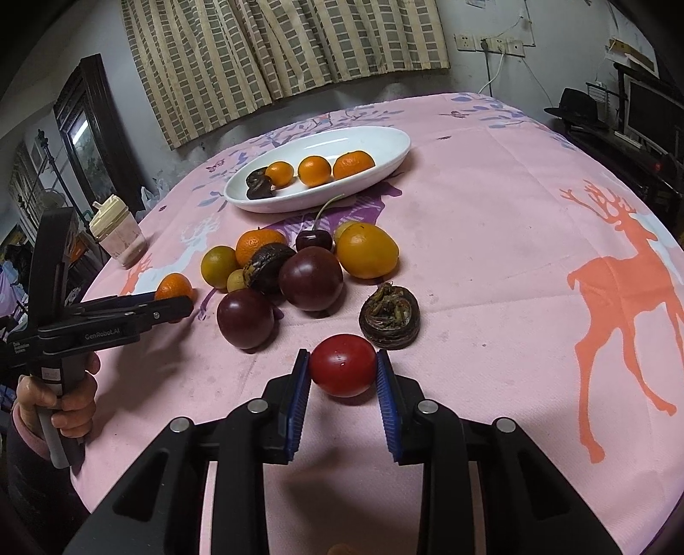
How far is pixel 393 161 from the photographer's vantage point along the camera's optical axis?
241mm

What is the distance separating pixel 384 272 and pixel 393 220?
0.229 feet

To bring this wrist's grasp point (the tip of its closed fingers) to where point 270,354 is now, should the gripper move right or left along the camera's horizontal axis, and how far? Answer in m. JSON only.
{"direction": "left", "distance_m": 0.047}

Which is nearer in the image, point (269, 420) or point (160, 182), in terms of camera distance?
point (269, 420)

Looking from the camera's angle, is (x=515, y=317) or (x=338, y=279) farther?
(x=338, y=279)

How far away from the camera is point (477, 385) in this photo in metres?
0.109

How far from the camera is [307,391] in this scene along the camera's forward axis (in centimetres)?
10.4

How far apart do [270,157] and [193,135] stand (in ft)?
3.408

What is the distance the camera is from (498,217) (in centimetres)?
18.7

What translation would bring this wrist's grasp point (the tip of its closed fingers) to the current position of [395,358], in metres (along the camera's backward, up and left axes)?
(-0.006, 0.001, -0.026)

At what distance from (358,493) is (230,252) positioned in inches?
7.80

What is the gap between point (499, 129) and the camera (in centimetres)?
31.4

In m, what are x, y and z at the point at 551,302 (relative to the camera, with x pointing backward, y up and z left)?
(-0.122, -0.006, -0.125)

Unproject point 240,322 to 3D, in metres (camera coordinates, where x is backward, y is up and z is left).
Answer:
(-0.149, -0.019, 0.062)

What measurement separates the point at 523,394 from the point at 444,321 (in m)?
0.061

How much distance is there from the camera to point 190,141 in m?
1.100

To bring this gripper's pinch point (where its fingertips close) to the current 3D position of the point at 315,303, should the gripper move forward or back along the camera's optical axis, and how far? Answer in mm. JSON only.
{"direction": "forward", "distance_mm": 29}

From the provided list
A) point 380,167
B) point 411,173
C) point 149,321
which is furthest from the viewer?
point 411,173

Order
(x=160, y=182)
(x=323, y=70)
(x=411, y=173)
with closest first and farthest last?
(x=411, y=173) → (x=323, y=70) → (x=160, y=182)

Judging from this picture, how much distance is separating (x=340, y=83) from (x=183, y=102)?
30.43 inches

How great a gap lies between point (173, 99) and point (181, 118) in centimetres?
14.1

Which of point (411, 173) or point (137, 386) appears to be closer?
point (137, 386)

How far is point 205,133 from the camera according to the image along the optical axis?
40.50 inches

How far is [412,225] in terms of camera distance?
0.688 ft

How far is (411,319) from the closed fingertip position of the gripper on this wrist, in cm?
4.0

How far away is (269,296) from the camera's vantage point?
193 millimetres

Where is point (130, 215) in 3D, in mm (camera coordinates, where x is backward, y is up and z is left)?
(-335, 132, 373)
